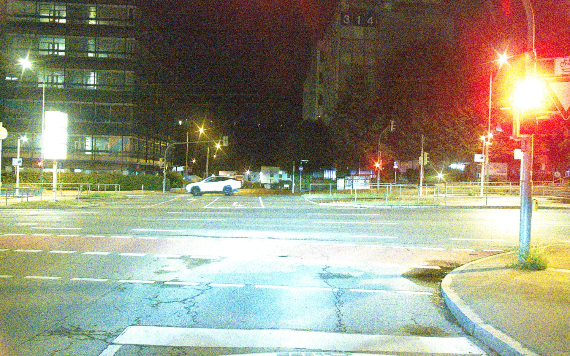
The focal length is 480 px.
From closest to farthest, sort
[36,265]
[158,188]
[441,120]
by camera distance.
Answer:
[36,265], [441,120], [158,188]

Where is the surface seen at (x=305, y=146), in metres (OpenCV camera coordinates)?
(1.88, -3.23, 57.97)

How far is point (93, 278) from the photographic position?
7120mm

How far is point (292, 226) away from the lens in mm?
15352

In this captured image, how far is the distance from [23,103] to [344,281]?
2444 inches

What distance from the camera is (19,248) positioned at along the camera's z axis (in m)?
9.88

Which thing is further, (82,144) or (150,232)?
(82,144)

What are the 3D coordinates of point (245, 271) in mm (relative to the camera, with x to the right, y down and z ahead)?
(-734, 1531, 7977)

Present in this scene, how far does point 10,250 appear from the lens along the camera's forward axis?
9.60m

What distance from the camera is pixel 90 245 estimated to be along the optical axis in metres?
10.5

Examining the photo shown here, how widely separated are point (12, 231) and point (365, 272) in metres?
10.2

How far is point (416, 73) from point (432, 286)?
165ft

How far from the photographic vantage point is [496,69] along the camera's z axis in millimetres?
50952

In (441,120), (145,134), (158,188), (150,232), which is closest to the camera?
(150,232)

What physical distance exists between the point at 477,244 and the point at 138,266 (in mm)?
8508

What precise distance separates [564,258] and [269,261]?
18.9 feet

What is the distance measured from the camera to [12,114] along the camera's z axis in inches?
2306

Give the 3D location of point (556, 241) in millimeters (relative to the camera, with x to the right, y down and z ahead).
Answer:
(7215, 1707, 12960)

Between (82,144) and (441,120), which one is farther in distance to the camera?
(82,144)

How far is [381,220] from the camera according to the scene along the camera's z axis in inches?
697

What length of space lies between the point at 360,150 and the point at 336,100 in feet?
46.2

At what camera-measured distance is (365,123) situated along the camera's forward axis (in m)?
53.2

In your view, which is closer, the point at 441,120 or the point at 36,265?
the point at 36,265
